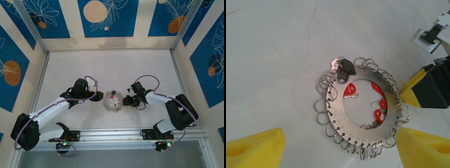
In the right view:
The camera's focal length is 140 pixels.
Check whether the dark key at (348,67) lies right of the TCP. yes
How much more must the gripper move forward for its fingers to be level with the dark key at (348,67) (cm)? It's 15.5cm.
